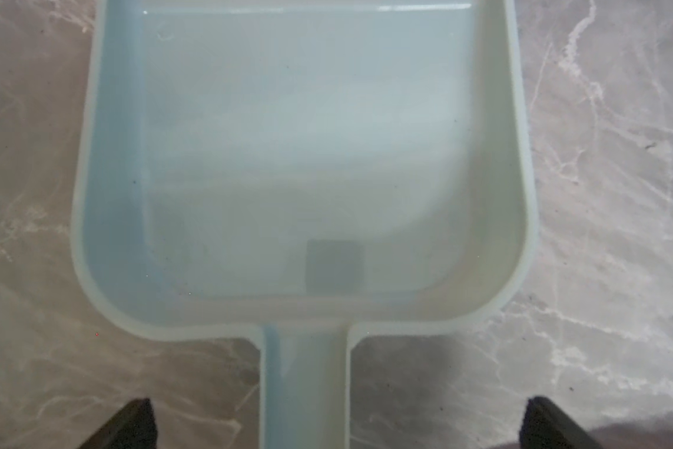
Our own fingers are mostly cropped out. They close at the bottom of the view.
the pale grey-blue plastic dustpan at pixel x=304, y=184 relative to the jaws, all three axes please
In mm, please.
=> 10 to the left, 34 up and 54 forward
